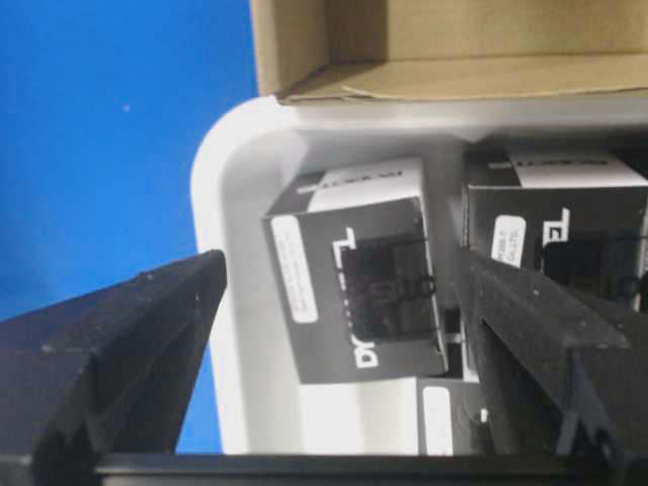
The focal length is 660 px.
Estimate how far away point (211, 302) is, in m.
0.147
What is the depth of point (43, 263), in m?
0.277
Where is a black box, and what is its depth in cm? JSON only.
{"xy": [347, 228], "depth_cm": 19.5}
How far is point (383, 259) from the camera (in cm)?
19.7
